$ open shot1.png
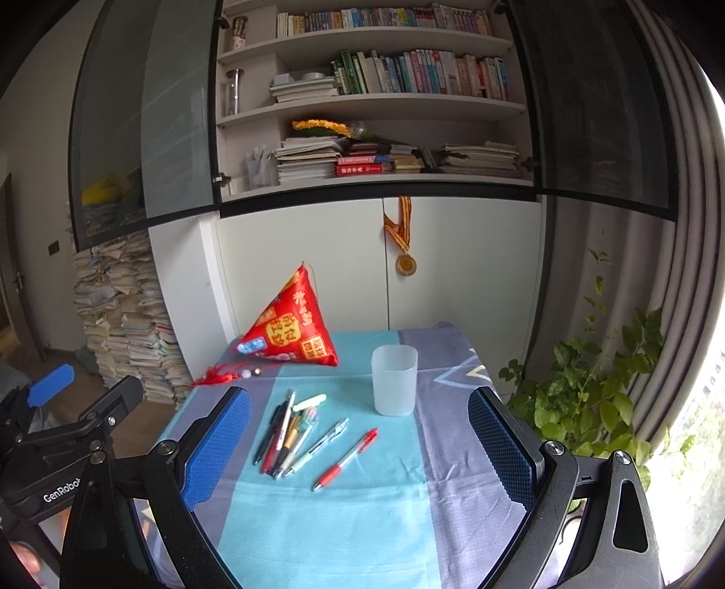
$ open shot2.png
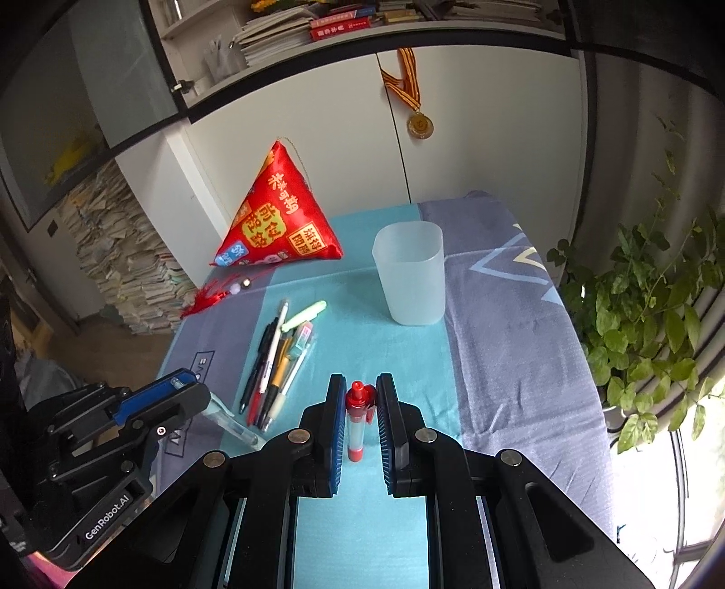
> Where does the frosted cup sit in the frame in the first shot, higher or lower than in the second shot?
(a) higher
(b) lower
b
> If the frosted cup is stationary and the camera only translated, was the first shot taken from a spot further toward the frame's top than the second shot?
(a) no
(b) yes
b
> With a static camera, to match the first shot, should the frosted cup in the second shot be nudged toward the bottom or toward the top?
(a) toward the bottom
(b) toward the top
a
